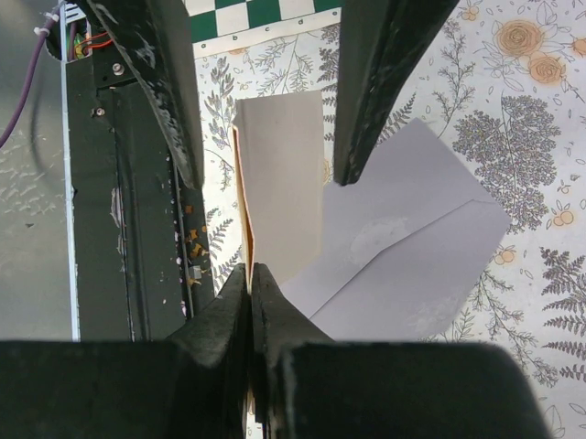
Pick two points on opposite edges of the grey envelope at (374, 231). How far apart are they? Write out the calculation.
Real span ≈ 16.1 cm
Edge pixels: (330, 185), (455, 314)
Span in pixels = √((455 − 330)² + (314 − 185)²) = 180 px
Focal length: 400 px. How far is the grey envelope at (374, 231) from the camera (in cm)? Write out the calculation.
Distance from the camera = focal length × real span / span in pixels = 400 × 16.1 / 180 = 35.8 cm
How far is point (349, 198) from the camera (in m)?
0.383
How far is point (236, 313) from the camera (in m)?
0.095
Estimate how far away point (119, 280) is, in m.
0.416
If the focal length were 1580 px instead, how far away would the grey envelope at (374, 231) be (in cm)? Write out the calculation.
Distance from the camera = focal length × real span / span in pixels = 1580 × 16.1 / 180 = 141.3 cm
